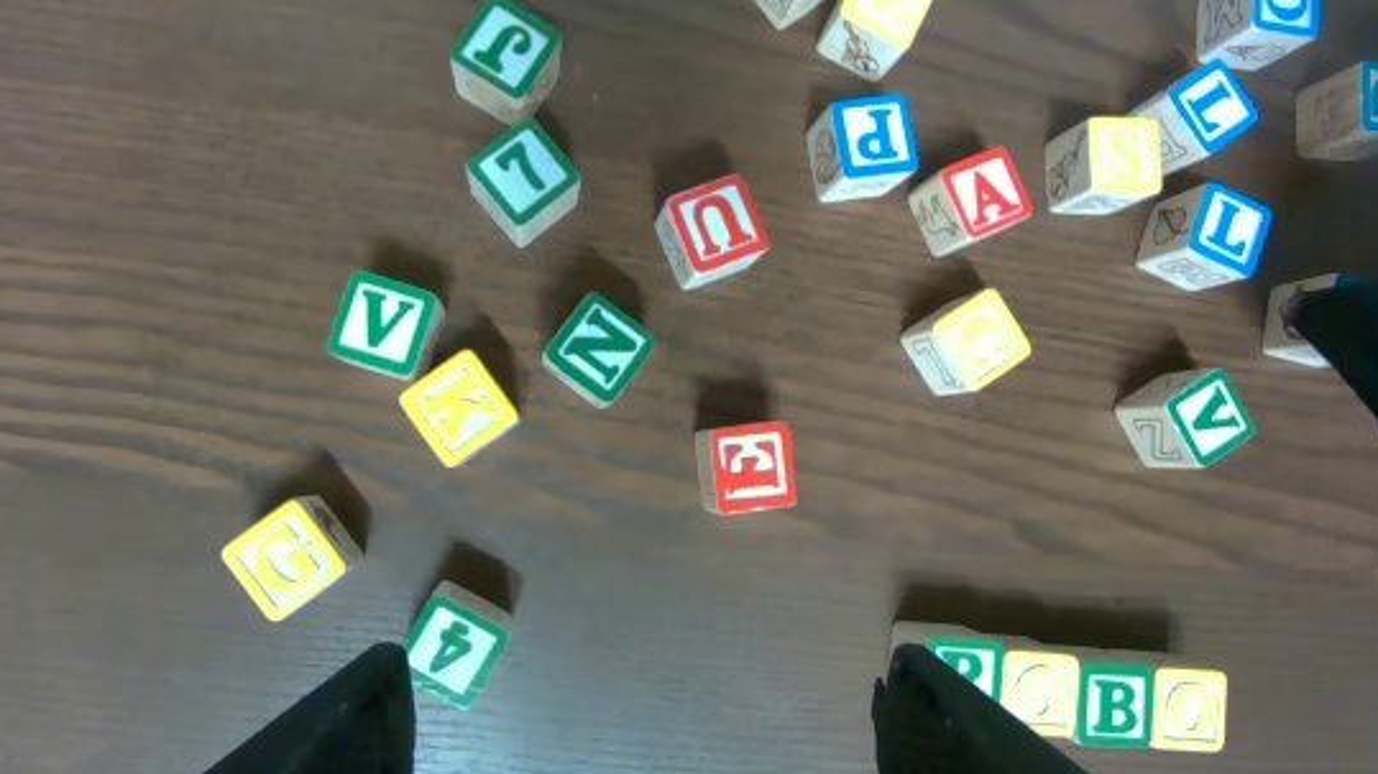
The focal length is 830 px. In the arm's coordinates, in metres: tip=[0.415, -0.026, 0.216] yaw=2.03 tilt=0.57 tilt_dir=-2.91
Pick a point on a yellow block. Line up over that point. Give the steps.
Yellow block: at (456, 402)
Where the gripper would land: (554, 545)
Gap right in the image ~ -0.035 m
Gap up in the image ~ 0.051 m
Image right, in the arm's axes = (cos(yaw), sin(yaw)) = (cos(2.03), sin(2.03)) = (-0.443, 0.896)
Image up, in the arm's axes = (-sin(yaw), cos(yaw)) = (-0.896, -0.443)
Move = gap right * image right + gap up * image up = -0.035 * (-0.443, 0.896) + 0.051 * (-0.896, -0.443) = (-0.030, -0.054) m
New position = tip + move = (0.415, -0.026) + (-0.030, -0.054) = (0.385, -0.080) m
Distance to move = sqrt((-0.030)**2 + (-0.054)**2) = 0.062 m
Lined up to begin with (within 0.02 m)? 0.062 >= 0.02, so no
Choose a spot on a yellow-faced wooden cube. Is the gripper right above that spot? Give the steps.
Yellow-faced wooden cube: at (295, 550)
Where the gripper would land: (554, 545)
Gap right in the image ~ -0.087 m
Gap up in the image ~ 0.001 m
Image right, in the arm's axes = (cos(yaw), sin(yaw)) = (cos(2.03), sin(2.03)) = (-0.443, 0.896)
Image up, in the arm's axes = (-sin(yaw), cos(yaw)) = (-0.896, -0.443)
Move = gap right * image right + gap up * image up = -0.087 * (-0.443, 0.896) + 0.001 * (-0.896, -0.443) = (0.038, -0.078) m
New position = tip + move = (0.415, -0.026) + (0.038, -0.078) = (0.453, -0.104) m
Distance to move = sqrt(0.038**2 + (-0.078)**2) = 0.087 m
Lined up (within 0.02 m)? 0.087 >= 0.02, so no
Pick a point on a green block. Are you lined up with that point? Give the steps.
Green block: at (596, 351)
Where the gripper would land: (554, 545)
Gap right in the image ~ 0.012 m
Gap up in the image ~ 0.070 m
Image right, in the arm's axes = (cos(yaw), sin(yaw)) = (cos(2.03), sin(2.03)) = (-0.443, 0.896)
Image up, in the arm's axes = (-sin(yaw), cos(yaw)) = (-0.896, -0.443)
Move = gap right * image right + gap up * image up = 0.012 * (-0.443, 0.896) + 0.070 * (-0.896, -0.443) = (-0.068, -0.020) m
New position = tip + move = (0.415, -0.026) + (-0.068, -0.020) = (0.347, -0.046) m
Distance to move = sqrt((-0.068)**2 + (-0.020)**2) = 0.071 m
Lined up (within 0.02 m)? 0.071 >= 0.02, so no
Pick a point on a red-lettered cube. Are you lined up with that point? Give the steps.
Red-lettered cube: at (712, 228)
Where the gripper would land: (554, 545)
Gap right in the image ~ 0.053 m
Gap up in the image ~ 0.116 m
Image right, in the arm's axes = (cos(yaw), sin(yaw)) = (cos(2.03), sin(2.03)) = (-0.443, 0.896)
Image up, in the arm's axes = (-sin(yaw), cos(yaw)) = (-0.896, -0.443)
Move = gap right * image right + gap up * image up = 0.053 * (-0.443, 0.896) + 0.116 * (-0.896, -0.443) = (-0.127, -0.004) m
New position = tip + move = (0.415, -0.026) + (-0.127, -0.004) = (0.288, -0.030) m
Distance to move = sqrt((-0.127)**2 + (-0.004)**2) = 0.127 m
Lined up (within 0.02 m)? 0.127 >= 0.02, so no
